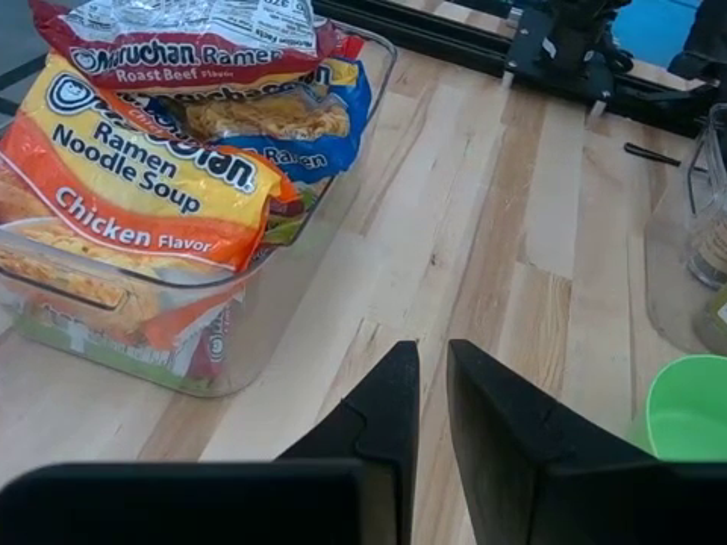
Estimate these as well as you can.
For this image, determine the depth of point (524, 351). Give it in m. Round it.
0.31 m

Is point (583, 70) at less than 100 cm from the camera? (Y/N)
Y

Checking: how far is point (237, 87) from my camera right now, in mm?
243 mm

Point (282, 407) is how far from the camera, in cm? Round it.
27 cm

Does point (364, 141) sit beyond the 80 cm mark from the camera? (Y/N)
N

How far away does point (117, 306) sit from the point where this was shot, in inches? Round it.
9 in

